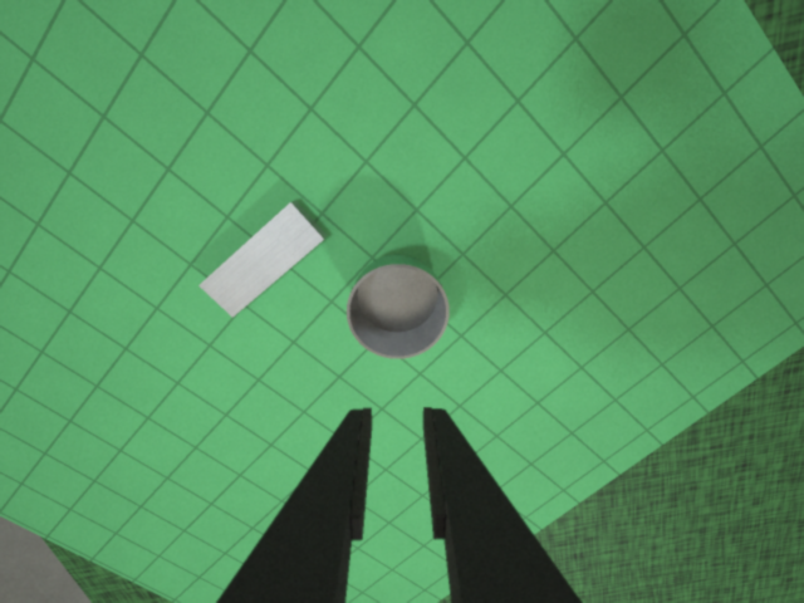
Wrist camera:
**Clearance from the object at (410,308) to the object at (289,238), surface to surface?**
approx. 25 mm

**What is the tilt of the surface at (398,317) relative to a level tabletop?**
approx. 0 deg

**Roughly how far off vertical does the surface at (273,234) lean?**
approx. 90 deg

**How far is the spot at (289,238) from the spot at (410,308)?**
approx. 72 mm

